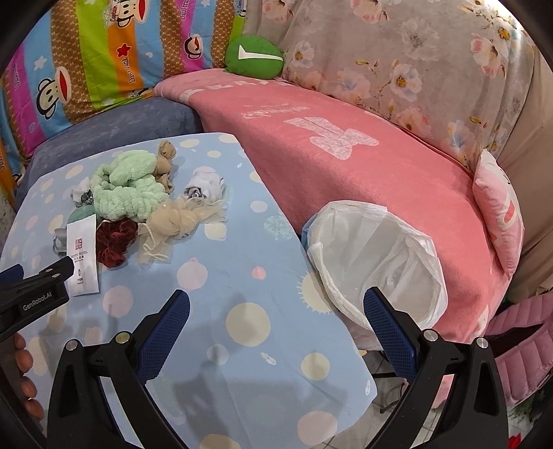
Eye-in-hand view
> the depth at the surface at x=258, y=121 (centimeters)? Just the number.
51.8
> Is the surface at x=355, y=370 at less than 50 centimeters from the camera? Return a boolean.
True
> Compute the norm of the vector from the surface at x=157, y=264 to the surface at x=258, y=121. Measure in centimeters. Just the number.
44.4
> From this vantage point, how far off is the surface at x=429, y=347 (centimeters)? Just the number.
5.6
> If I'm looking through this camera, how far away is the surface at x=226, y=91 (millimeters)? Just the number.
700
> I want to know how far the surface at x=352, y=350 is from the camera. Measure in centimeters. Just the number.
22.5
